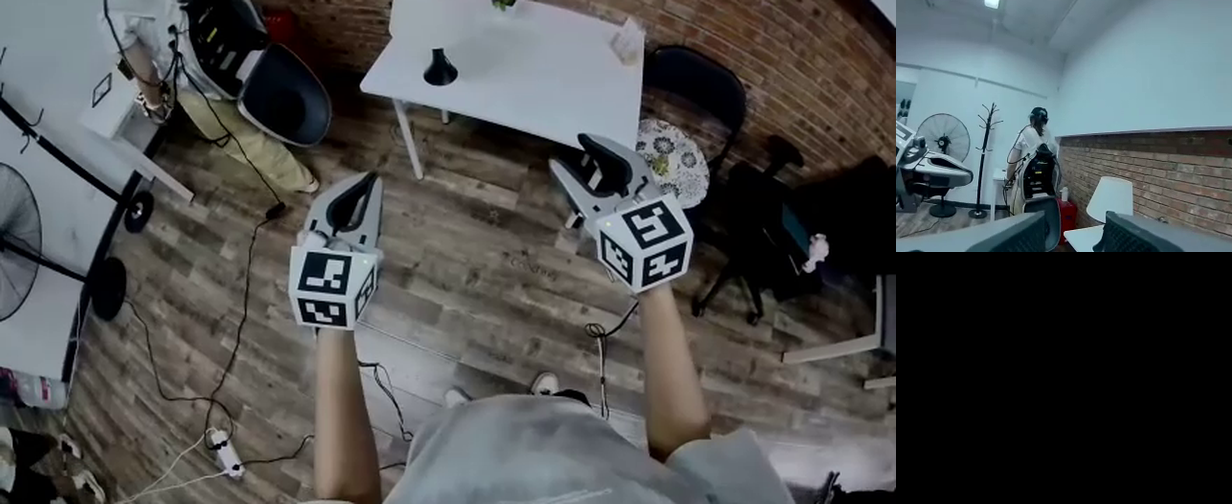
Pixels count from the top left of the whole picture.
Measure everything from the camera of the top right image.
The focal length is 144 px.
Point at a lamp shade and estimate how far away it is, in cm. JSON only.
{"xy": [1115, 195], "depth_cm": 57.3}
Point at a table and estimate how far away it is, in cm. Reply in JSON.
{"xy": [1083, 238], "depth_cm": 71.1}
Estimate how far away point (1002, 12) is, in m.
1.782
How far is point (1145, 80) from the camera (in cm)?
98.8
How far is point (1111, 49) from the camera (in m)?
1.424
